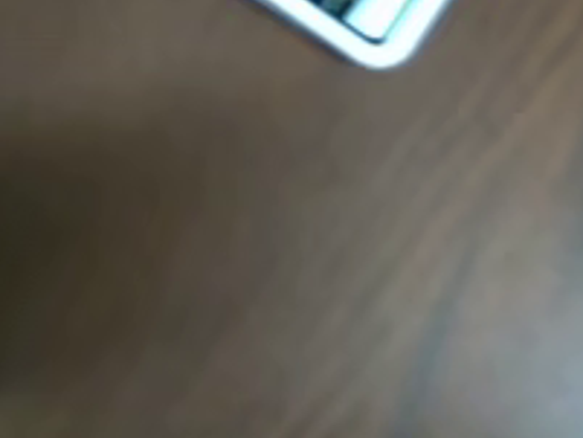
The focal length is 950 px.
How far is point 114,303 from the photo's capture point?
303mm

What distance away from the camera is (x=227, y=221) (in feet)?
0.997

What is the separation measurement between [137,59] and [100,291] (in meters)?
0.075

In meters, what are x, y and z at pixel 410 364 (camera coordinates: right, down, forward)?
(0.038, 0.045, 0.295)

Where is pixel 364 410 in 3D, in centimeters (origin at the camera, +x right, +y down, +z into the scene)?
(2.3, 5.9, 29.5)

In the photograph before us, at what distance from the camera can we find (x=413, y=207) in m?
0.301

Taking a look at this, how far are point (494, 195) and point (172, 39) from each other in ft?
0.381

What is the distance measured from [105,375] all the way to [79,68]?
98 millimetres

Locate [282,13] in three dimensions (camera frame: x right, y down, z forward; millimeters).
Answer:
(-2, -64, 295)

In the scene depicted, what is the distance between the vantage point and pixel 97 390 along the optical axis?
0.301 meters

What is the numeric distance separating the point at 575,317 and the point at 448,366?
0.044 metres

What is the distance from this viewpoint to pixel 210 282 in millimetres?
302

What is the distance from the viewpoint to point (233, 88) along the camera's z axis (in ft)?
1.013

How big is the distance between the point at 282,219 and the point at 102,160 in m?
0.060

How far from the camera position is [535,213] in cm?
29.8

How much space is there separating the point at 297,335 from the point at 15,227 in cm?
9.4

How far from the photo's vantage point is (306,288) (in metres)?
0.300

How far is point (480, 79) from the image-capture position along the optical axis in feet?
0.997
